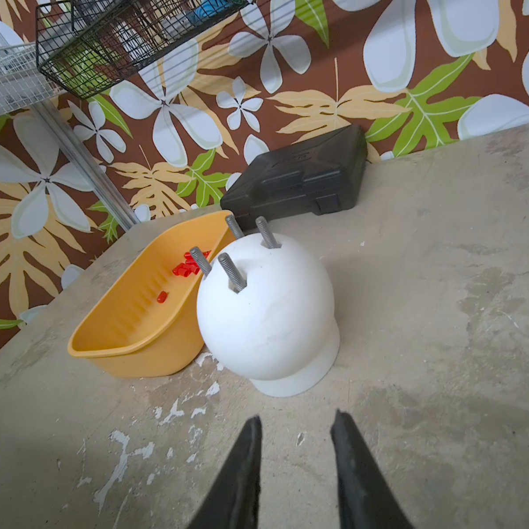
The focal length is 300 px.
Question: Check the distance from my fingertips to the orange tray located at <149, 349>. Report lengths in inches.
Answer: 9.8in.

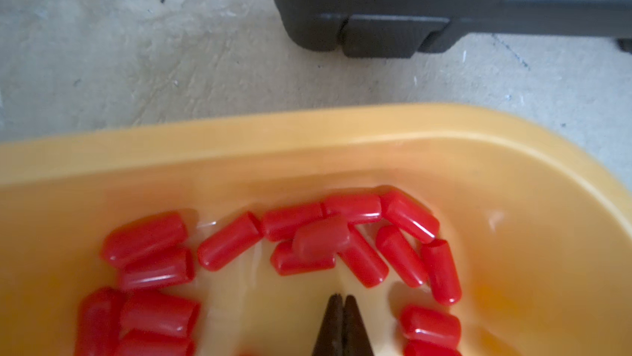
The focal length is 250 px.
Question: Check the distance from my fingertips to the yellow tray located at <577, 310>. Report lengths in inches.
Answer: 2.7in.

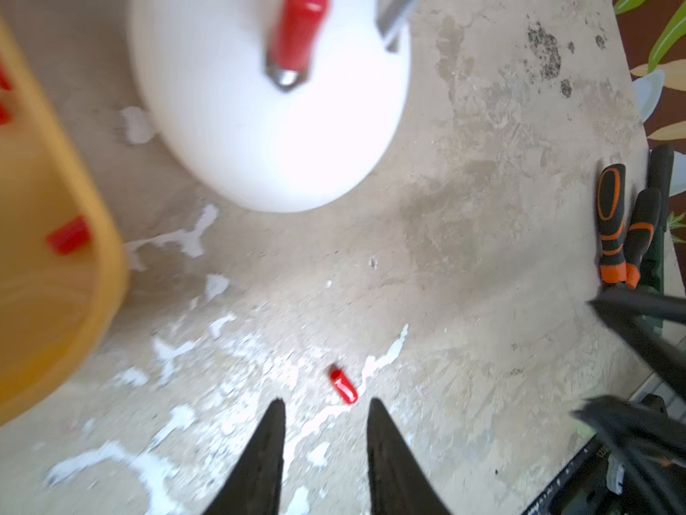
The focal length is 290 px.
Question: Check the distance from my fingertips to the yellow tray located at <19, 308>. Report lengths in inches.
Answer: 6.4in.

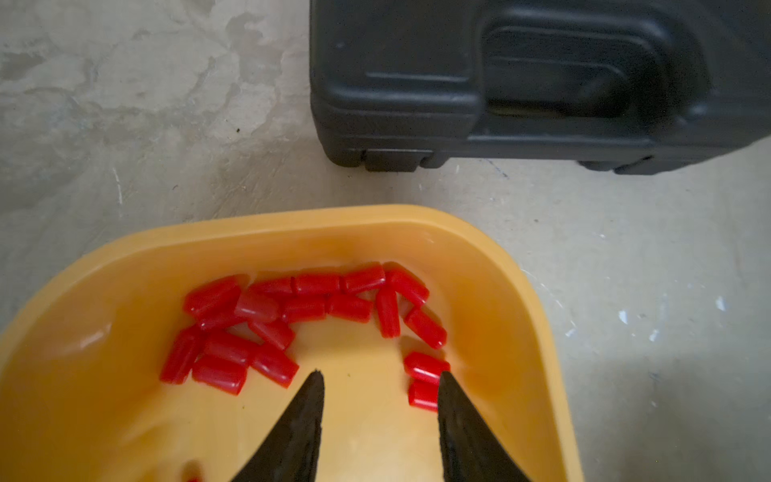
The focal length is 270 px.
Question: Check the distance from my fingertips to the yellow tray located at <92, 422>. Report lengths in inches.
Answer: 4.1in.

